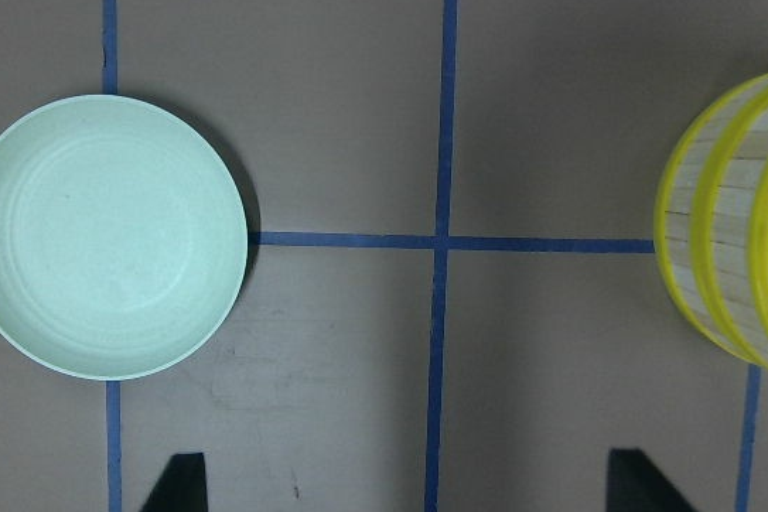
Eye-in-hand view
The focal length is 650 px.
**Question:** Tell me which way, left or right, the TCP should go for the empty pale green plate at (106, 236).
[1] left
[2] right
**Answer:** 1

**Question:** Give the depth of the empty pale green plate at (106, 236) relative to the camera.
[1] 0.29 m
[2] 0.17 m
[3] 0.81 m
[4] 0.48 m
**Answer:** 4

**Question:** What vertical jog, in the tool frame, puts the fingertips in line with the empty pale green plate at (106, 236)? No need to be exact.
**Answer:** 0.02 m up

